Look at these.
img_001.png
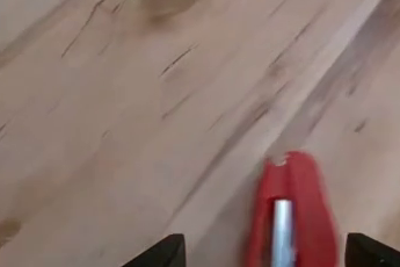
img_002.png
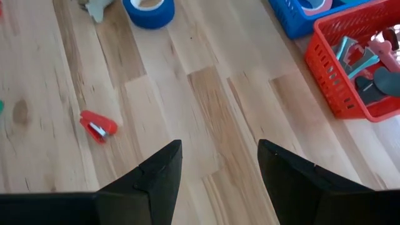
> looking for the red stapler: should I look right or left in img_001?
right
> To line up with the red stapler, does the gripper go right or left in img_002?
left
